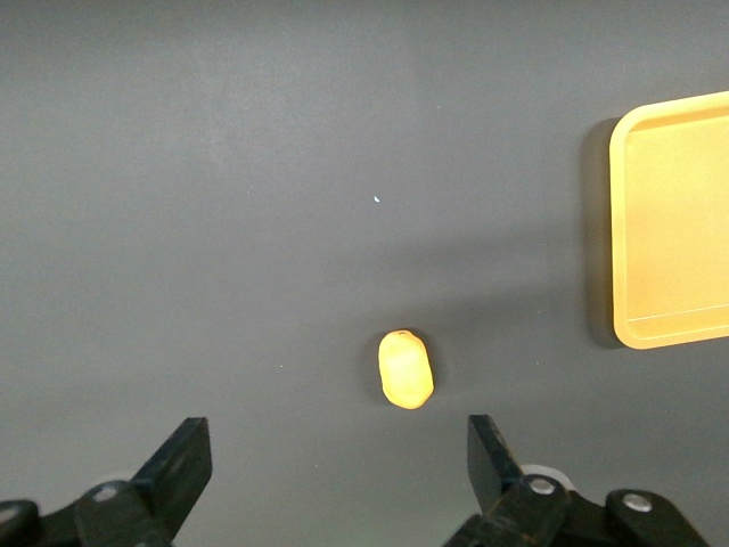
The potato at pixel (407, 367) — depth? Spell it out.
forty-seven centimetres

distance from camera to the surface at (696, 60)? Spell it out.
forty-four centimetres

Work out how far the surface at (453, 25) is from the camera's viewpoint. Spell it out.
forty-three centimetres

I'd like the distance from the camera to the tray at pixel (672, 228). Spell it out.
forty-eight centimetres

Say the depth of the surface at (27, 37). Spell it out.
forty-three centimetres

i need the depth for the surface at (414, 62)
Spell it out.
forty-four centimetres

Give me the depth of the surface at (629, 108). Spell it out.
forty-five centimetres

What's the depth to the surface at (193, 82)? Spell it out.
forty-four centimetres

